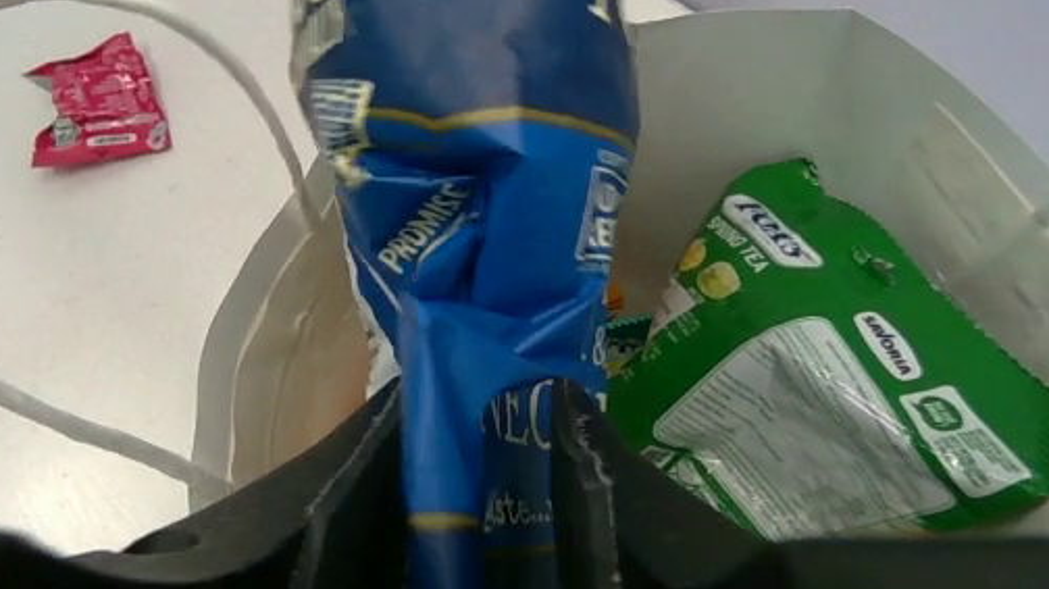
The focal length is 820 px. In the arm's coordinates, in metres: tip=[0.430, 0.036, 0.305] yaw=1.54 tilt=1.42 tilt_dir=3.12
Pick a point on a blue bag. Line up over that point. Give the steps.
Blue bag: pixel (465, 71)
Where the gripper would land: (484, 398)
Gap right in the image ≈ 0.001 m
Gap up in the image ≈ 0.026 m
Image right, in the arm's axes = (cos(yaw), sin(yaw)) = (cos(1.54), sin(1.54)) = (0.031, 1.000)
Image up, in the arm's axes = (-sin(yaw), cos(yaw)) = (-1.000, 0.031)
Move = gap right × image right + gap up × image up = 0.001 × (0.031, 1.000) + 0.026 × (-1.000, 0.031) = (-0.026, 0.002) m
Goal = tip + move = (0.430, 0.036) + (-0.026, 0.002) = (0.404, 0.038) m
Length of the move = √((-0.026)² + 0.002²) = 0.026 m
Lined up to begin with (within 0.02 m)? 0.026 ≥ 0.02, so no
